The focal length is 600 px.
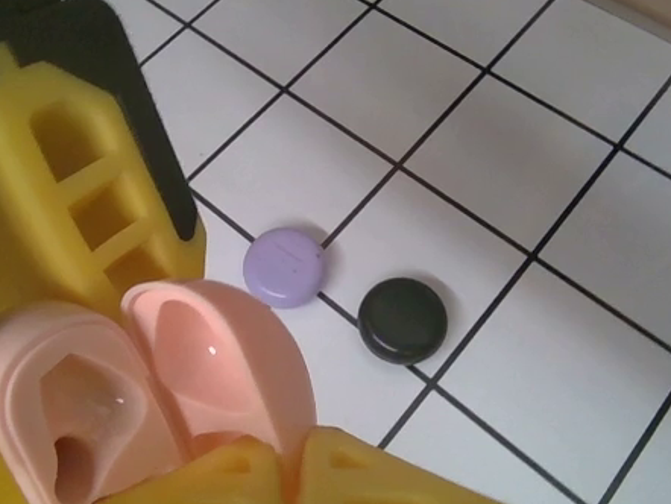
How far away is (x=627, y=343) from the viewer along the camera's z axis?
34.8cm

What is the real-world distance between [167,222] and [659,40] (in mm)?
450

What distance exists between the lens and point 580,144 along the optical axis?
402mm

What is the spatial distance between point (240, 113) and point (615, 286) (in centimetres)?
26.0

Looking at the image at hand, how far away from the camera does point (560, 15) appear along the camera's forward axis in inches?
17.57

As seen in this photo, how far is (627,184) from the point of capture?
0.390 meters

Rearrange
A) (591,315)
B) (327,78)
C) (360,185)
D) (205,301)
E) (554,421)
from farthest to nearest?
(327,78) → (360,185) → (591,315) → (554,421) → (205,301)

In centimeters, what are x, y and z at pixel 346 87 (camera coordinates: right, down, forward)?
(0.7, -11.5, 42.1)

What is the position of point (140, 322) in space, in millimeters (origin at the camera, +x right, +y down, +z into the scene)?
(-28, 10, 83)

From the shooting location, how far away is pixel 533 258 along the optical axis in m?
0.369

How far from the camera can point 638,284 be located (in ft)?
1.189

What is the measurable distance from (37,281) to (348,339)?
27.3cm

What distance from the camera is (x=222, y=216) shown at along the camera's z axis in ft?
1.247

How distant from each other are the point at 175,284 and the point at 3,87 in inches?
1.35

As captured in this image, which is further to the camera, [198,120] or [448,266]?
[198,120]

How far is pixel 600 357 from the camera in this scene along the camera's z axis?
34.5cm

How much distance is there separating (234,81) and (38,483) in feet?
1.261

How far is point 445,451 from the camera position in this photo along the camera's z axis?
0.323 metres

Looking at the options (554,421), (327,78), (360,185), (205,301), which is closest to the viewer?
(205,301)

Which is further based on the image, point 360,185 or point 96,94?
point 360,185

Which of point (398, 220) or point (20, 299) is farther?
point (398, 220)

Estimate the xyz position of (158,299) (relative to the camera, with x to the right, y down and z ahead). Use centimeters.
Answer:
(-2.4, 0.6, 7.9)
